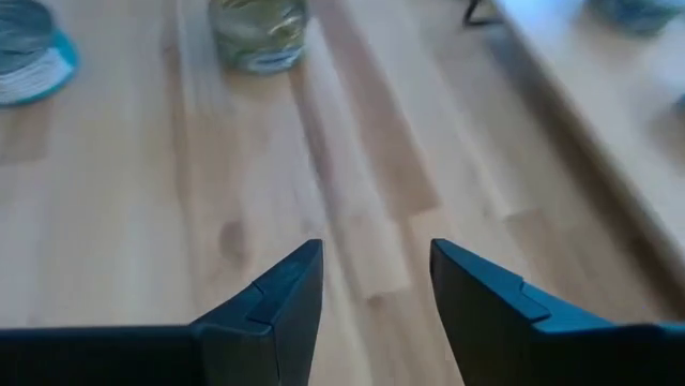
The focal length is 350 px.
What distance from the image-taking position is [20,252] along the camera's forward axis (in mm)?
211

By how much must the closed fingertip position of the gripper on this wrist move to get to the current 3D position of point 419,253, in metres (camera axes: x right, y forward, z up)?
(0.039, 0.136, -0.023)

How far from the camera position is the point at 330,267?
23.2 centimetres

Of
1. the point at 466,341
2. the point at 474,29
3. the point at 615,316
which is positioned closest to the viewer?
the point at 466,341

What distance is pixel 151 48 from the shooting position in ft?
0.997

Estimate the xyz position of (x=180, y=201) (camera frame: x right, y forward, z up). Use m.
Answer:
(-0.117, 0.240, -0.004)

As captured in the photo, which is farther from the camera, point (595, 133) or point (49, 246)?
point (595, 133)

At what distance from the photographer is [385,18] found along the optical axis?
366 millimetres

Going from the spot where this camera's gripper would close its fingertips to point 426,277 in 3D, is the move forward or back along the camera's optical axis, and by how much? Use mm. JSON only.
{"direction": "forward", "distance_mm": 129}

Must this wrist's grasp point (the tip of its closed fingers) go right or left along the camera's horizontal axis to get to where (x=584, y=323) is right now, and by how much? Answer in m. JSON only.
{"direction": "right", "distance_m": 0.030}

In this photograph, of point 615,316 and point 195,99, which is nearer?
point 615,316

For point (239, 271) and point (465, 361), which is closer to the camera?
point (465, 361)

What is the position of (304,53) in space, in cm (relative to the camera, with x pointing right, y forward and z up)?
(-4.2, 32.6, 13.3)

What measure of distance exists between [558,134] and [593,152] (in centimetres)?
5.5

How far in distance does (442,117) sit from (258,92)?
0.162 metres

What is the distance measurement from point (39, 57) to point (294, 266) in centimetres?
29.1

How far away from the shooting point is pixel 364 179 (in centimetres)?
26.8

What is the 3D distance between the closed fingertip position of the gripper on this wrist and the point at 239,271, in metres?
0.143

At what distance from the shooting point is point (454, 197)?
0.270m

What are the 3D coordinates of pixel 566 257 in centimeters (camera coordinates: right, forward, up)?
(16.3, 25.8, -4.7)

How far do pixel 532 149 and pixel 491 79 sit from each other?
3.34 inches

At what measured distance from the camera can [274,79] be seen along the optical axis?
11.98 inches

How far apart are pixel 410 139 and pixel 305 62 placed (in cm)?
12.2

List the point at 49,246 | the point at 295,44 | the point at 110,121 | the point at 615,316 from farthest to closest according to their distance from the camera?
1. the point at 295,44
2. the point at 110,121
3. the point at 615,316
4. the point at 49,246

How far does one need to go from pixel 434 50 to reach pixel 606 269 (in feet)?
0.808

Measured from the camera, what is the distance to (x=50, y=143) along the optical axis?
0.815 ft

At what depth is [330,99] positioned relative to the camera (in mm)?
302
